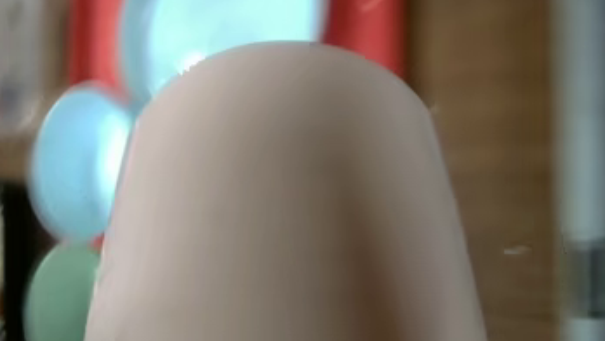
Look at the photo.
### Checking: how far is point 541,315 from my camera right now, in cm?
31.2

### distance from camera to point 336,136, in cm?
8.4

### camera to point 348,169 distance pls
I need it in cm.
8.1

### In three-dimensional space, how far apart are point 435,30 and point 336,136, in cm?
28.6

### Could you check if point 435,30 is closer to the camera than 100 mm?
no

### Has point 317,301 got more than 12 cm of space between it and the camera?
no

